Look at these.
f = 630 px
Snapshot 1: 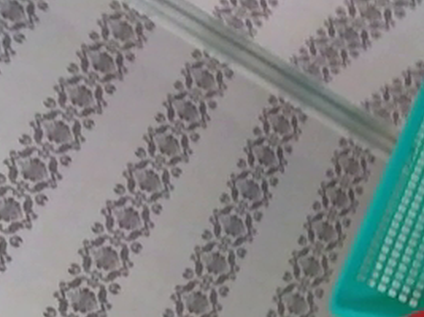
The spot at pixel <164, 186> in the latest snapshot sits 88.9 cm from the camera.
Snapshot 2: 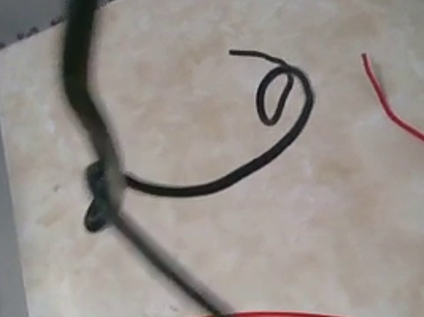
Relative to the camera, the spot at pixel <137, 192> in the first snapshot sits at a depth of 87.6 cm.
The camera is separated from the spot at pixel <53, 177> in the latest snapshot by 43.1 cm.
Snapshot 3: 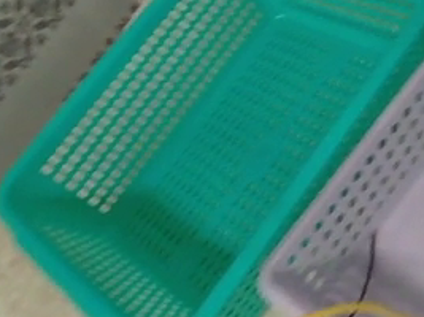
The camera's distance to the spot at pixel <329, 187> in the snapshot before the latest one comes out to 35.3 cm.
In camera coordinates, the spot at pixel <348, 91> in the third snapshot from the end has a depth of 95.2 cm.
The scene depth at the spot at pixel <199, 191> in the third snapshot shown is 58.0 cm.
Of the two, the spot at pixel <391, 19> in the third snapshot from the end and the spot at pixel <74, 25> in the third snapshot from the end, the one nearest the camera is the spot at pixel <391, 19> in the third snapshot from the end.
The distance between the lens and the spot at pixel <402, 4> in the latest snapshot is 49.2 cm.
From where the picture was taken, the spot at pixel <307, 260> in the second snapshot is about 32.8 cm away.
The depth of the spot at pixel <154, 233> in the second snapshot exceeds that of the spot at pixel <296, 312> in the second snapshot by 6.2 cm.
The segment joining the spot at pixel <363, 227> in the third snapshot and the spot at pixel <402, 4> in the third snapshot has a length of 18.7 cm.
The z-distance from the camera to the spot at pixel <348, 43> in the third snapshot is 57.6 cm.
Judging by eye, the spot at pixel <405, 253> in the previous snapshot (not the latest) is 31.2 cm from the camera.
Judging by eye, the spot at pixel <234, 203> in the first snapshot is 91.1 cm from the camera.
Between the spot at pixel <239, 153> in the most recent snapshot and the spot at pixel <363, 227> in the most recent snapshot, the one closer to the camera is the spot at pixel <363, 227> in the most recent snapshot.
